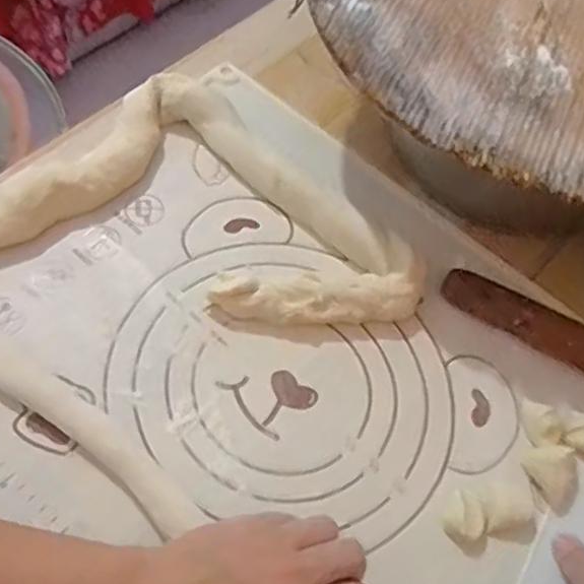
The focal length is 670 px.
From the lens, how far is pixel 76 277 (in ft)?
1.535

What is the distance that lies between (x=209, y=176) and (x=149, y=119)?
63mm

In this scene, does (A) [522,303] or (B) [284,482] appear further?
(A) [522,303]

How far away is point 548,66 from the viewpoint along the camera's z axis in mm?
461

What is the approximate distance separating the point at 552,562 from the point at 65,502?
11.85 inches

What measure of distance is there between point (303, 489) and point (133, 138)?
11.31 inches

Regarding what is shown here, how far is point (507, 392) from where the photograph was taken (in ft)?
1.553

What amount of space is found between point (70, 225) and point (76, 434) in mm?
168

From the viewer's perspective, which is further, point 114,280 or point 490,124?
point 114,280

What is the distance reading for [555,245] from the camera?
551 mm

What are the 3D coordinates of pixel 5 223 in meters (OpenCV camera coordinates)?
(-0.202, -0.048, 0.463)

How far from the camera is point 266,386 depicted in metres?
0.449

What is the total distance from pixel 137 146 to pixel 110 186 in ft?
0.127

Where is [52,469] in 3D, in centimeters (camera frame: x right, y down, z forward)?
(-14.7, 10.9, 39.5)

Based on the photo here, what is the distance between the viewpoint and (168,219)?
51.1 cm

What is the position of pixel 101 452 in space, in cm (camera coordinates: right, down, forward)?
(-11.4, 9.6, 38.8)

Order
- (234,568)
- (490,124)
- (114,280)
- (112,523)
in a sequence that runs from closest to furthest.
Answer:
(234,568)
(112,523)
(490,124)
(114,280)

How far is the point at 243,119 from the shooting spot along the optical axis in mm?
549

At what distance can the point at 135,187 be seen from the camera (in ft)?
1.684

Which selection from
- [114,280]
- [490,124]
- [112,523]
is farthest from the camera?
[114,280]

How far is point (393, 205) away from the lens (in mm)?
541

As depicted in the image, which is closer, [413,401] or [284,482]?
[284,482]

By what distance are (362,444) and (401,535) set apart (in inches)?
2.42
